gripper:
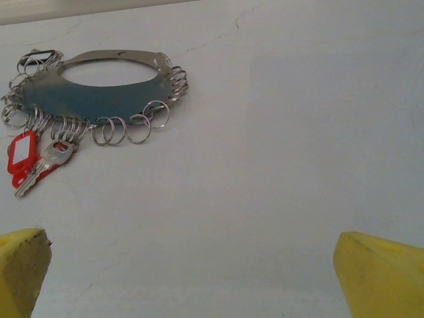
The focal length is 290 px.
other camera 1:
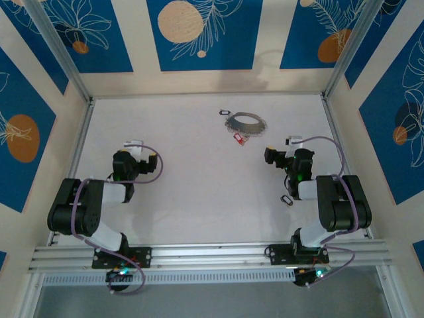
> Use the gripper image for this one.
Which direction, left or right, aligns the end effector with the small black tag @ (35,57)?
Left.
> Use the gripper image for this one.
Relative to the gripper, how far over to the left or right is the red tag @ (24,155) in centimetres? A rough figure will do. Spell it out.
Left: fourteen centimetres.
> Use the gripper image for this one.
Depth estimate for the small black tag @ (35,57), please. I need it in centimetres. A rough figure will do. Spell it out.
Thirty-five centimetres.
